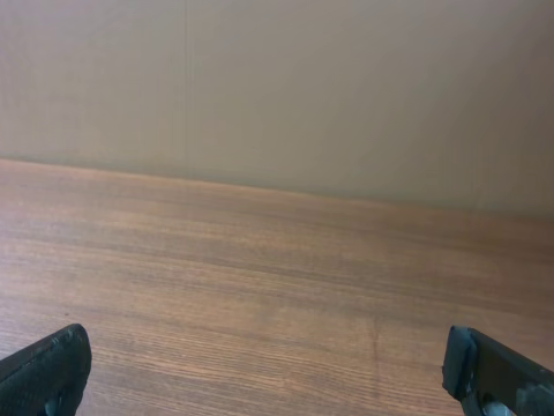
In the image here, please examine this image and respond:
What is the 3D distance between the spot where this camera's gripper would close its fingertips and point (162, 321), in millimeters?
282

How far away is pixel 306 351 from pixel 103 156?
1.701 ft

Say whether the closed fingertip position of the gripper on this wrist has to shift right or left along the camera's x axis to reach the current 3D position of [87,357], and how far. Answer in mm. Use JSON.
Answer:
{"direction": "left", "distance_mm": 47}

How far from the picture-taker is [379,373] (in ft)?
1.027

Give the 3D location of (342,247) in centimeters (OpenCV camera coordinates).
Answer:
(8.4, 5.2, 48.6)

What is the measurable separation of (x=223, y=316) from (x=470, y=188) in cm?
47.1

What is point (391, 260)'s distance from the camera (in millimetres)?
469

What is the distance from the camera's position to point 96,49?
58.0 centimetres

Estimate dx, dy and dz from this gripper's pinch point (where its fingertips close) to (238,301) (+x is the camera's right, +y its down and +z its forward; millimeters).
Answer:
(-38, 60, 286)

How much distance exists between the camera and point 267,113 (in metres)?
0.597

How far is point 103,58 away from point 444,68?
52.1cm

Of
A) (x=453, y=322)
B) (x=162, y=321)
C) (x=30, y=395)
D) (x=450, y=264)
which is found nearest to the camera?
(x=30, y=395)

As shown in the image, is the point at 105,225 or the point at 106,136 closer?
the point at 105,225

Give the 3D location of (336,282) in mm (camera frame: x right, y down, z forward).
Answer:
(66, 83, 419)

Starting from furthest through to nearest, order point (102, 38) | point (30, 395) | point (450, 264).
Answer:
point (102, 38) > point (450, 264) > point (30, 395)

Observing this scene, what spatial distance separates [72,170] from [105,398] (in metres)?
0.483

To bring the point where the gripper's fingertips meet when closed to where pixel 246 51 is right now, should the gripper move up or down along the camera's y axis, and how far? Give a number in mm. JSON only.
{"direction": "up", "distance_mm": 269}

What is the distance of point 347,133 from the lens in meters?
0.597

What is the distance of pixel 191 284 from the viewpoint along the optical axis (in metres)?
0.398

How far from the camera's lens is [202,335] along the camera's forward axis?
336mm

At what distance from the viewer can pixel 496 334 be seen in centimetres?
36.5

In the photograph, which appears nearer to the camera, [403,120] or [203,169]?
[403,120]

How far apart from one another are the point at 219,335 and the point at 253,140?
0.362 meters

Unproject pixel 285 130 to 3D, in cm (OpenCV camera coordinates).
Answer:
(1.4, -12.6, 60.5)

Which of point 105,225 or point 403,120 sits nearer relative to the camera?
point 105,225

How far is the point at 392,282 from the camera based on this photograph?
1.401 ft

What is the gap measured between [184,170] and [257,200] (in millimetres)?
155
